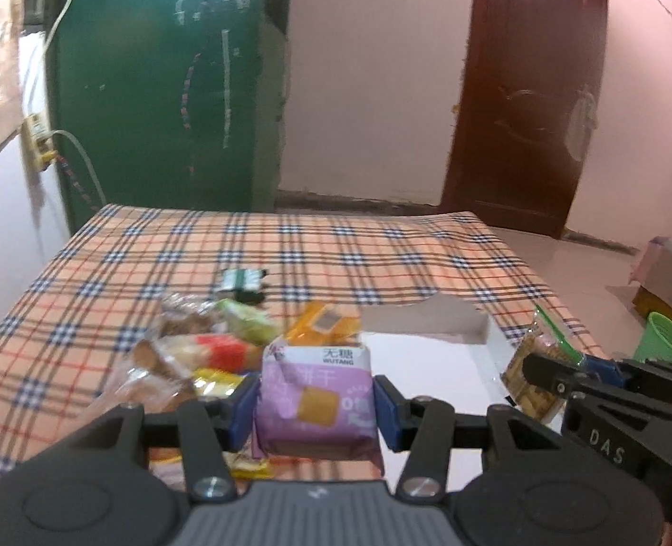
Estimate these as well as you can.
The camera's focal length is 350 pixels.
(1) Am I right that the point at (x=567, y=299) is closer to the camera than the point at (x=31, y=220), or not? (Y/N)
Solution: N
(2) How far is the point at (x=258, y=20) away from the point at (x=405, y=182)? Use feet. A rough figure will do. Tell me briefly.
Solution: roughly 4 feet
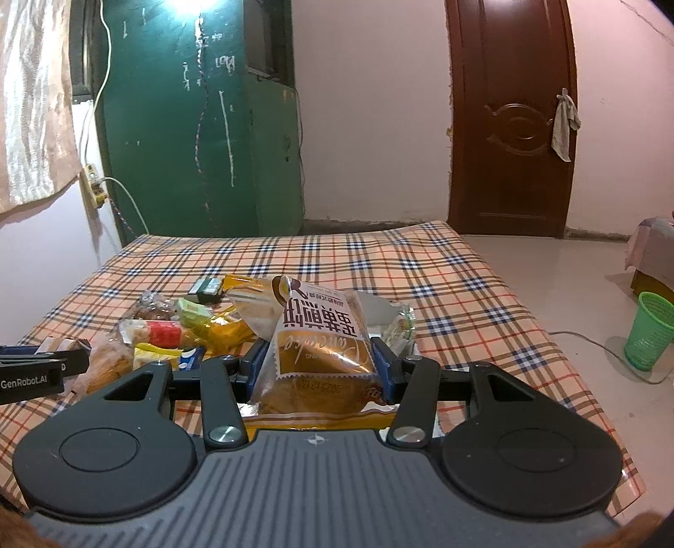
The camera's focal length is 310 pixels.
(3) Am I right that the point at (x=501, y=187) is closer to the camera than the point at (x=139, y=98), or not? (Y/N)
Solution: N
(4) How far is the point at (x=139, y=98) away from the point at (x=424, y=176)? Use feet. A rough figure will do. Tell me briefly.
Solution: roughly 5 feet
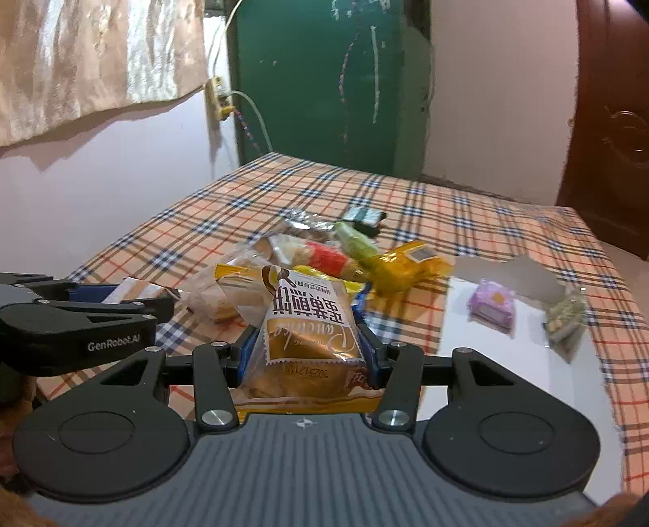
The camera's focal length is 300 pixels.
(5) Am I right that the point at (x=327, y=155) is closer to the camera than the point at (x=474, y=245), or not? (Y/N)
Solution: N
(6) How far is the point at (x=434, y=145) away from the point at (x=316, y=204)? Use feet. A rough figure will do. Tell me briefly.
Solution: roughly 4 feet
